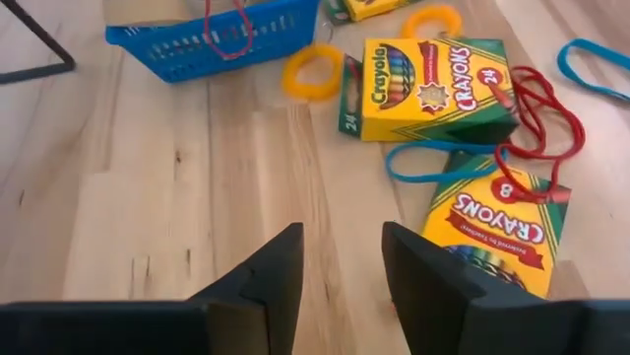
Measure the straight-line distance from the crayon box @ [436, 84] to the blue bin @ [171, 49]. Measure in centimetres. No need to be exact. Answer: approx. 19cm
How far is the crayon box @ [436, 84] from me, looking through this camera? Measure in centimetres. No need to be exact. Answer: approx. 21cm
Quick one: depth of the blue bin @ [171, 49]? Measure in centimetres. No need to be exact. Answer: approx. 23cm
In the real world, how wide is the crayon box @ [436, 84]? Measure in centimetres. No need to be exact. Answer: approx. 10cm
